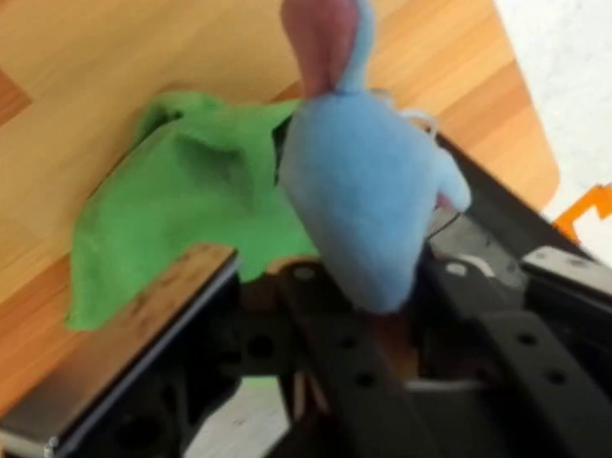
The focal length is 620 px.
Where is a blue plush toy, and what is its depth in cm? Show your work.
Position in the image: (366, 172)
Edge pixels: (281, 182), (403, 116)
Size in pixels = √((403 - 281)² + (182 - 116)²) = 139 px
Physical size ≈ 2.9 cm
Distance = focal length × physical size / size in pixels = 620 × 2.9 / 139 = 12.9 cm
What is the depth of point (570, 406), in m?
0.081
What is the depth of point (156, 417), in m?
0.088
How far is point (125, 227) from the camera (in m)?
0.231
